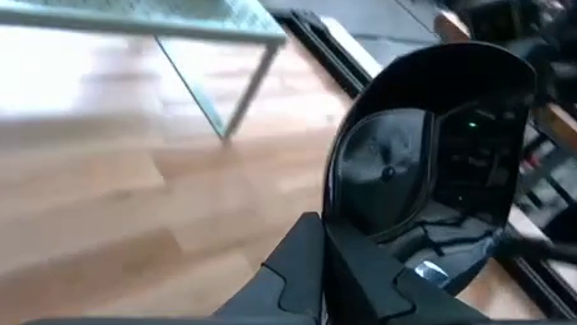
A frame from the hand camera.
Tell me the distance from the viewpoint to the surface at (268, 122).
52.1 centimeters.
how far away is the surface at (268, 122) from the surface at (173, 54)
14.7 centimeters.
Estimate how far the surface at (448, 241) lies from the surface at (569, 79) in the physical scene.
29.5 centimeters.
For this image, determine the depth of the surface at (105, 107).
40.4 centimeters.
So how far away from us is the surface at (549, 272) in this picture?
56.4 centimeters.
